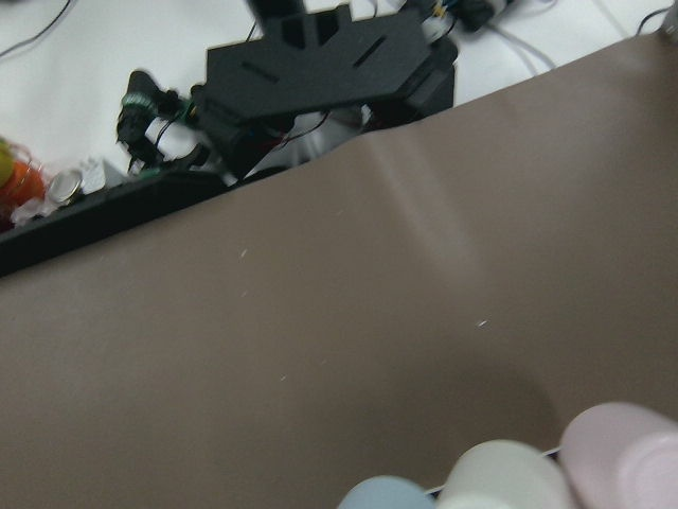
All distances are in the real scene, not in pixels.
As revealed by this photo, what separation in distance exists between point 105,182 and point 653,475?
0.57m

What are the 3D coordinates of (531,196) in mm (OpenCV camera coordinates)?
(175, -55, 449)

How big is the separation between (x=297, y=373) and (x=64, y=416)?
0.774 ft

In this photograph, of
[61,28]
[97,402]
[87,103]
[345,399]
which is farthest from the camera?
[61,28]

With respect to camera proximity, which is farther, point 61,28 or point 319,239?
point 61,28

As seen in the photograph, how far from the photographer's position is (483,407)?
1.301 feet

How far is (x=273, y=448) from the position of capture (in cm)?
42.1

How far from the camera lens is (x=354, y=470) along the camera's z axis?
15.79 inches

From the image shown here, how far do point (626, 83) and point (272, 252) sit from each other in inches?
14.78

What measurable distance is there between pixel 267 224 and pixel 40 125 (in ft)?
1.65

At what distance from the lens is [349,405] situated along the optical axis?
0.42 metres

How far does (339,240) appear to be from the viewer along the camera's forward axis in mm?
476

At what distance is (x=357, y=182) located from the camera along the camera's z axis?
19.26 inches

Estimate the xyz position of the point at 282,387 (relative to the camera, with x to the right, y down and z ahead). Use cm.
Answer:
(-5.1, 11.6, 43.8)

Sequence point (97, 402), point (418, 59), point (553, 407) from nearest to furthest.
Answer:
1. point (553, 407)
2. point (97, 402)
3. point (418, 59)

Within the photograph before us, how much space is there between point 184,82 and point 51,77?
0.831 ft

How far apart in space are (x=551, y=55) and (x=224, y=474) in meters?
0.60

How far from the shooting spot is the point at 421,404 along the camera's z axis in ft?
1.34

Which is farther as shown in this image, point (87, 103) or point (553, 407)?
point (87, 103)

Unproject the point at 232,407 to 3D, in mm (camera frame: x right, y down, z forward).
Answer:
(-96, 134, 441)

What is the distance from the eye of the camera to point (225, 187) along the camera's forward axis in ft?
1.77

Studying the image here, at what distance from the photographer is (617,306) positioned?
40.1cm

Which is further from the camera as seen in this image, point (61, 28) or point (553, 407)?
point (61, 28)
